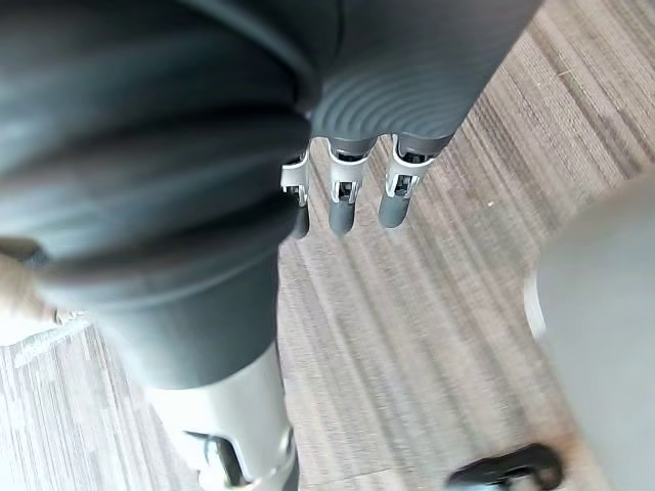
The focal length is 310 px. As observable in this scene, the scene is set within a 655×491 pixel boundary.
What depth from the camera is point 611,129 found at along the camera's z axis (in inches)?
18.63

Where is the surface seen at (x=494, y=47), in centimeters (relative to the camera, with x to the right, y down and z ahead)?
(4.0, -4.9, 7.1)

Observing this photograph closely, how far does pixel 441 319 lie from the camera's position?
55.1 centimetres

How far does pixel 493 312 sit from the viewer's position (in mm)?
520

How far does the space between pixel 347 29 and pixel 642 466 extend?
25.6 centimetres

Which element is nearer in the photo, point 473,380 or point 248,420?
point 248,420

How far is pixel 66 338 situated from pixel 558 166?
4.440 ft

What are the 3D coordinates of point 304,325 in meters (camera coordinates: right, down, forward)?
(-0.033, 0.142, 0.653)

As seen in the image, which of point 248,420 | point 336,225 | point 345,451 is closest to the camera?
point 248,420

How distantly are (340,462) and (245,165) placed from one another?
2.280 ft

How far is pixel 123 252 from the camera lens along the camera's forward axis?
5.0cm

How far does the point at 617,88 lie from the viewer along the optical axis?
0.472m

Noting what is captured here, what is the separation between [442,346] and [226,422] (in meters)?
0.548

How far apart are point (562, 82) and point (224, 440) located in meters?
0.682

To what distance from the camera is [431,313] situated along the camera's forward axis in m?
0.557

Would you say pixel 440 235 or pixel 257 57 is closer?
pixel 257 57

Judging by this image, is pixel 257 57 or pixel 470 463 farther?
pixel 470 463

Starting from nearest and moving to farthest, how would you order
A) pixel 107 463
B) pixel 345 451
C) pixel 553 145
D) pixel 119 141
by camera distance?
pixel 119 141, pixel 553 145, pixel 345 451, pixel 107 463

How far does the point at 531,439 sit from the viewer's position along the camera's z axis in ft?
1.618

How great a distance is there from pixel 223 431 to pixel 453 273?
1.777ft

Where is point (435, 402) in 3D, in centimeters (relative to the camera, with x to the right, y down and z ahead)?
(20.4, 25.4, 54.9)

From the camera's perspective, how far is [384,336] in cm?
58.8

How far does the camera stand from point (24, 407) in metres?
1.080
